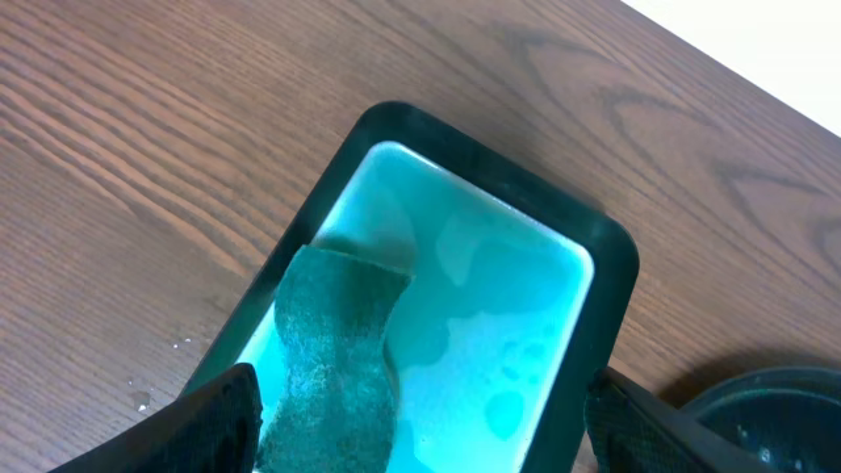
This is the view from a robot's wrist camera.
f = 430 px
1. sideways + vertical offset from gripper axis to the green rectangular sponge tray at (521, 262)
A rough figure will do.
6 cm right, then 6 cm down
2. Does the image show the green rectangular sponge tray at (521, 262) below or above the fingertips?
above
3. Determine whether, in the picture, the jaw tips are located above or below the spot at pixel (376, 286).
below
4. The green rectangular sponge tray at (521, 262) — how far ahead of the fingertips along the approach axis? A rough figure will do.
17 cm
